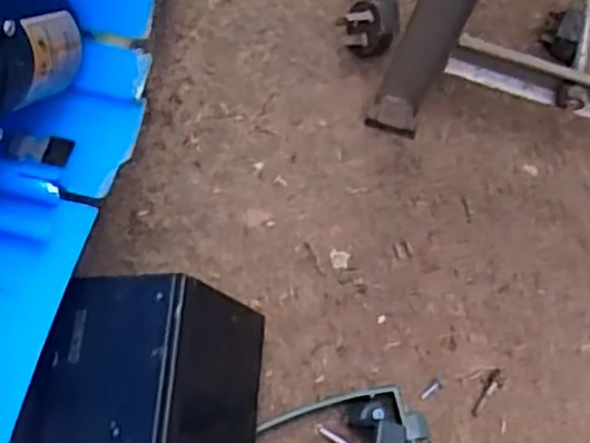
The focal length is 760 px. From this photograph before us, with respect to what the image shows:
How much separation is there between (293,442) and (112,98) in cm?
22.1

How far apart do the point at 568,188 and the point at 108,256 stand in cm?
30.3

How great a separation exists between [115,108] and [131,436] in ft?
0.495

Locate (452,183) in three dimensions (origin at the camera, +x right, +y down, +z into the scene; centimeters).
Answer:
(10.5, -2.5, 50.6)

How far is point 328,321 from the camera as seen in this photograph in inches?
18.60

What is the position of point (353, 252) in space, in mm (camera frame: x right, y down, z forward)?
(37, 20, 488)

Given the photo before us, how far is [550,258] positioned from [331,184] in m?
0.150

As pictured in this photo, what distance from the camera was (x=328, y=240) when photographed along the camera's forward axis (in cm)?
49.0

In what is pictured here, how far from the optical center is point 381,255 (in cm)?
48.7

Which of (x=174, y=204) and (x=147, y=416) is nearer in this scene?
(x=147, y=416)

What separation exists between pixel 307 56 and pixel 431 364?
9.11 inches

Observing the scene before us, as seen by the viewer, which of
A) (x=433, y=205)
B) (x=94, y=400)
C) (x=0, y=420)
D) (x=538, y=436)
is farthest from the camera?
(x=433, y=205)

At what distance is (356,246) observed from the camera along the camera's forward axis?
49.0 centimetres

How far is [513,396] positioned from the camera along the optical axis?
0.461 m

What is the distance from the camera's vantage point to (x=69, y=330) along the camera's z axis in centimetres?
36.6

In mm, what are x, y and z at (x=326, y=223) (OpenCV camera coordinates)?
(21, 1, 496)

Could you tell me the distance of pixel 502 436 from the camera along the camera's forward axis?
1.487 ft

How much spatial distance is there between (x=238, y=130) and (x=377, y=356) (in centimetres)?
17.8

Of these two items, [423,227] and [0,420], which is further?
[423,227]

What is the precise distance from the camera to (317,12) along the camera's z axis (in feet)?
1.830

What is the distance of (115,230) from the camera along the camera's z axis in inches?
18.33

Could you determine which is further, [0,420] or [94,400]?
[94,400]

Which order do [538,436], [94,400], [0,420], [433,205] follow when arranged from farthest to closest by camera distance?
[433,205] → [538,436] → [94,400] → [0,420]
